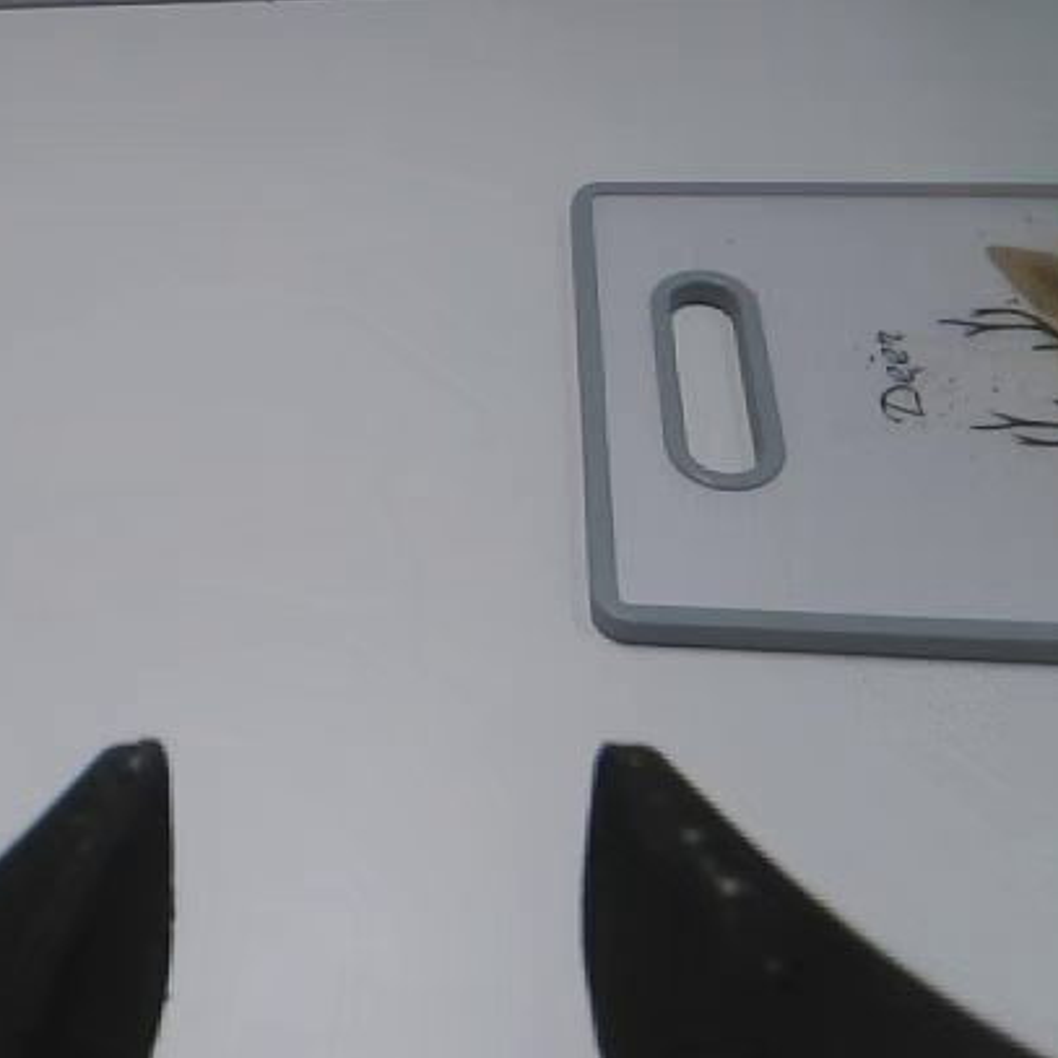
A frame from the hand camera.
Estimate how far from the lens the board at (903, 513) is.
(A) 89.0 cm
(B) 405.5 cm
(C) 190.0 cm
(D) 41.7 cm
D
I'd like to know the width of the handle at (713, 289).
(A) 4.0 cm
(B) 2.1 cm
A
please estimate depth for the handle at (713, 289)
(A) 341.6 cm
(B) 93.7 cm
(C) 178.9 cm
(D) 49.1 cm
D
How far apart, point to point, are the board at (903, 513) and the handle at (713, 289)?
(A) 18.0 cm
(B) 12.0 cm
B
